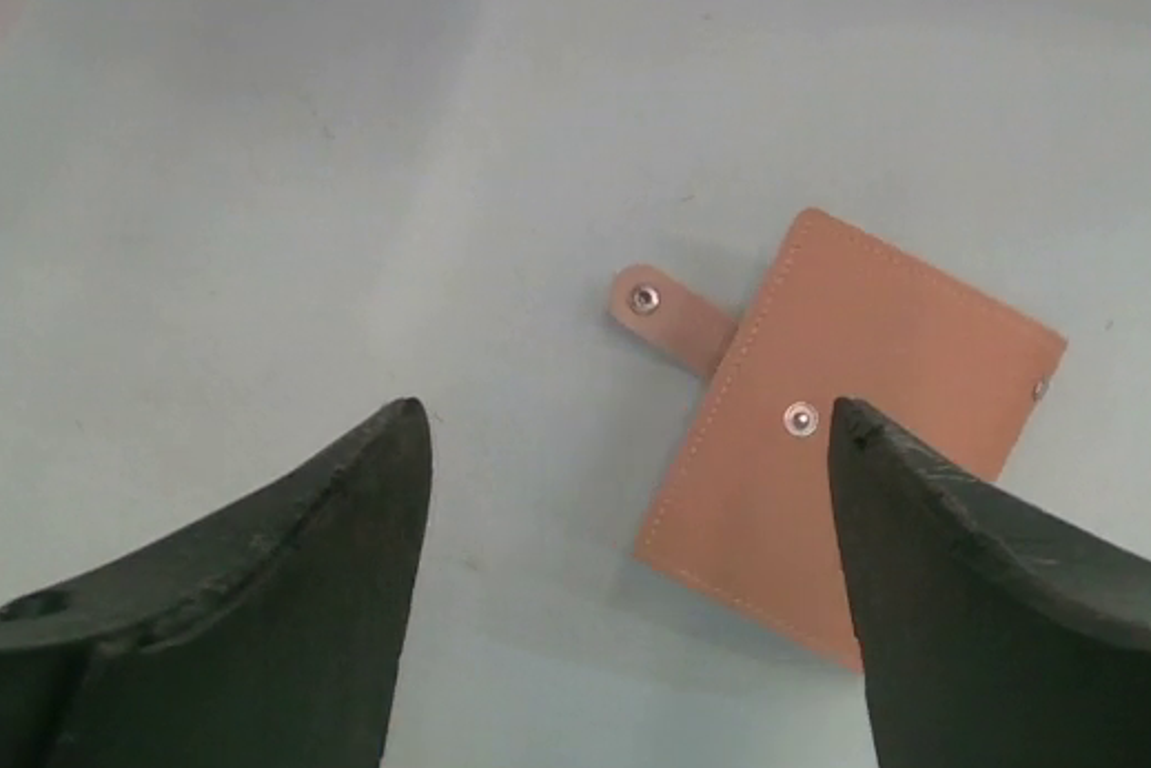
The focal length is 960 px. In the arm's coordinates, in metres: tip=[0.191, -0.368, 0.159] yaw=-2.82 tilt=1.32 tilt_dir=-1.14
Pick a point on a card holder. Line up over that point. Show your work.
Card holder: at (866, 327)
Where the gripper would land: (838, 558)
Offset right in the image ≈ 0.021 m
Offset up in the image ≈ 0.055 m
Image right, in the arm's axes = (cos(yaw), sin(yaw)) = (cos(-2.82), sin(-2.82)) = (-0.949, -0.316)
Image up, in the arm's axes = (-sin(yaw), cos(yaw)) = (0.316, -0.949)
Move = offset right × image right + offset up × image up = 0.021 × (-0.949, -0.316) + 0.055 × (0.316, -0.949) = (-0.003, -0.059) m
Goal = tip + move = (0.191, -0.368) + (-0.003, -0.059) = (0.188, -0.427) m
Distance to move = √((-0.003)² + (-0.059)²) = 0.059 m
Already lined up (within 0.02 m)? 0.059 ≥ 0.02, so no
